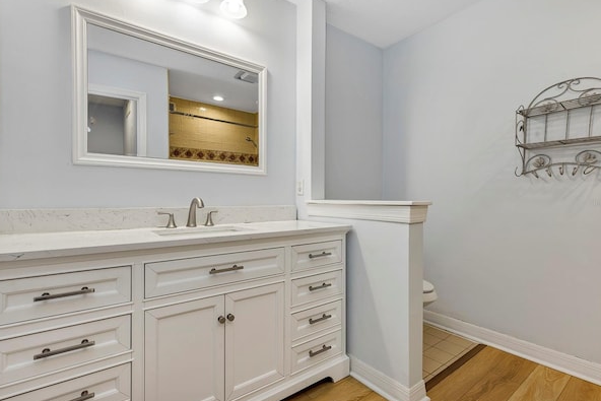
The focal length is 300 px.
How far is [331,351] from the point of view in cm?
168

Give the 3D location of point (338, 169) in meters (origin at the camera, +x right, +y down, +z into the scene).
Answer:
(0.32, -0.27, 2.53)

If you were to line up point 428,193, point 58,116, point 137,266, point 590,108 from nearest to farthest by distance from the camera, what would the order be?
point 137,266 → point 58,116 → point 590,108 → point 428,193

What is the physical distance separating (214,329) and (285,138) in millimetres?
1386

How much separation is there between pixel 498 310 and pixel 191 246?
6.84ft

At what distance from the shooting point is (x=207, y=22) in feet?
6.07

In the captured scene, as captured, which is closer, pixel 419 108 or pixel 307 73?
pixel 307 73

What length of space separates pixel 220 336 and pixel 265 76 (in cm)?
164

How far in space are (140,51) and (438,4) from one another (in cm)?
207

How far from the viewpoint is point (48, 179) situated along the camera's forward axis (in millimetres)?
1384

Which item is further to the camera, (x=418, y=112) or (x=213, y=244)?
(x=418, y=112)

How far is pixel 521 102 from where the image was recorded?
1.96 m

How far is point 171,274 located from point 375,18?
2.40m

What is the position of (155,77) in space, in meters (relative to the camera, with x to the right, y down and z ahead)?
(-0.81, -0.69, 1.69)

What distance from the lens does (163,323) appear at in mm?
1152

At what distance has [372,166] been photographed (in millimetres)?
2766

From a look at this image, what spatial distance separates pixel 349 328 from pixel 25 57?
2111 mm

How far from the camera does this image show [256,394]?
1.39 meters

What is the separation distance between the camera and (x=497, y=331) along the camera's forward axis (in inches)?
81.1

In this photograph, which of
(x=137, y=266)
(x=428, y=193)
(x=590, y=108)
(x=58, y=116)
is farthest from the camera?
(x=428, y=193)

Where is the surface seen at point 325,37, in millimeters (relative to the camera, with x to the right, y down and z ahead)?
(191, -1247, 2292)

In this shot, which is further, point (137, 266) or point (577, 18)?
point (577, 18)

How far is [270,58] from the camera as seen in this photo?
2117 millimetres
